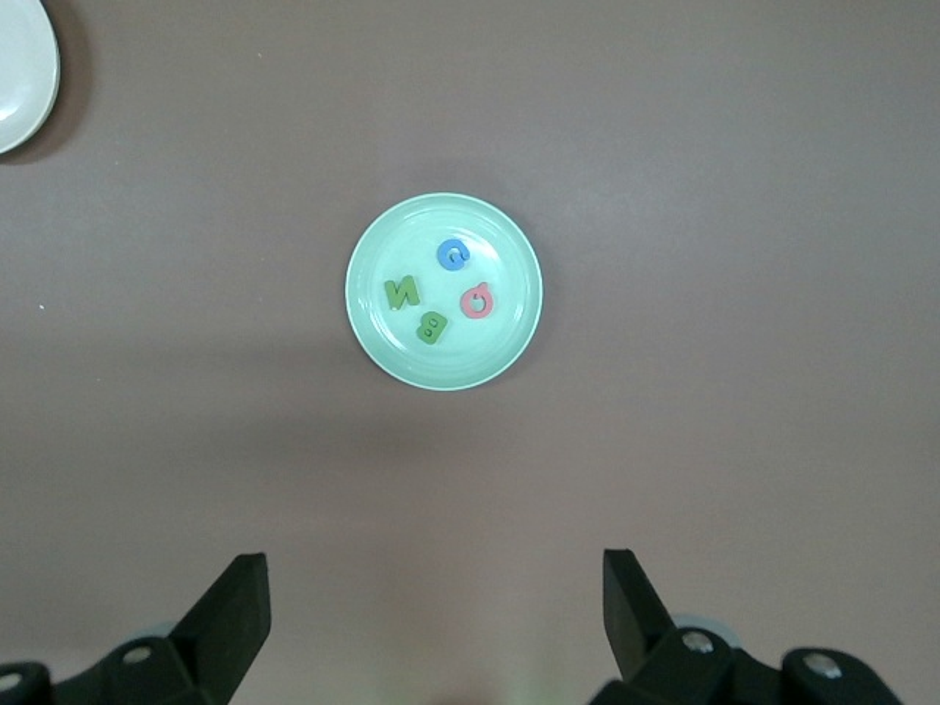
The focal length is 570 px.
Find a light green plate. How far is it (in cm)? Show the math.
Pixel: (442, 278)
Edges: (345, 292), (541, 292)
Apparent size = 541 - 345 = 196 px
Actual size ≈ 19.8 cm
Distance = focal length × actual size / apparent size = 570 × 19.8 / 196 = 57.6 cm
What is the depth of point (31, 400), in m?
0.62
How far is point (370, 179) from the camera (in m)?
0.58
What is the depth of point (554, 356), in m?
0.60
